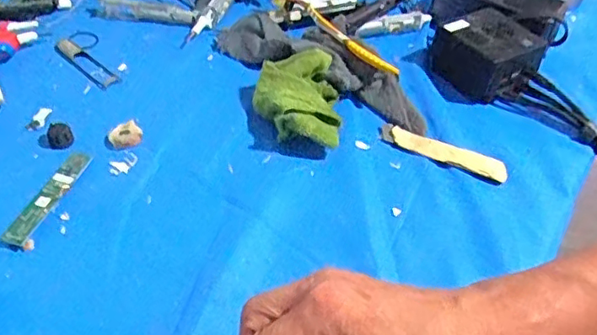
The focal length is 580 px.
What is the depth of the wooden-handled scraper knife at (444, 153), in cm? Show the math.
Edge pixels: (381, 130), (508, 174)
Actual size across the view ≈ 11.2 cm
Size in pixels = √((508 - 381)² + (174 - 130)²) = 134 px
Distance = focal length · actual size / size in pixels = 580 · 11.2 / 134 = 48.5 cm
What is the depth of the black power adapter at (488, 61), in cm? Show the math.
Edge pixels: (436, 30), (520, 81)
Actual size across the view ≈ 9.5 cm
Size in pixels = √((520 - 436)² + (81 - 30)²) = 98 px
Distance = focal length · actual size / size in pixels = 580 · 9.5 / 98 = 56.2 cm
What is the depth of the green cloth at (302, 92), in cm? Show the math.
Edge pixels: (318, 48), (319, 144)
Actual size across the view ≈ 8.3 cm
Size in pixels = √((319 - 318)² + (144 - 48)²) = 96 px
Distance = focal length · actual size / size in pixels = 580 · 8.3 / 96 = 50.1 cm
